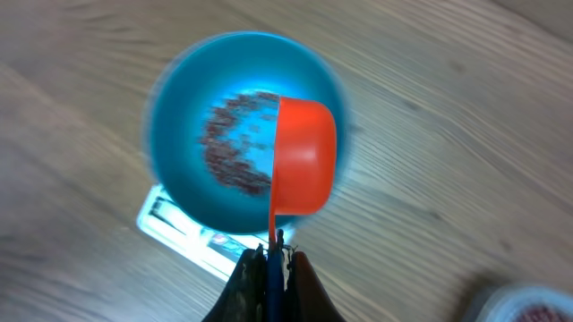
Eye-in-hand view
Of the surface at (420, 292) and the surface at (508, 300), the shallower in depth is the surface at (508, 300).
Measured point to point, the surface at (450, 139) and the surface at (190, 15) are 34.0 centimetres apart.
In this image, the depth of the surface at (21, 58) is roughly 35.5 centimetres.
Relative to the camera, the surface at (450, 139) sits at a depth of 32.8 centimetres.
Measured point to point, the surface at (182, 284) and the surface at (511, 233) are 37.3 centimetres apart.
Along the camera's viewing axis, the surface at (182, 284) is 32.8 centimetres out.
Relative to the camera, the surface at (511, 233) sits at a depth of 31.9 centimetres.
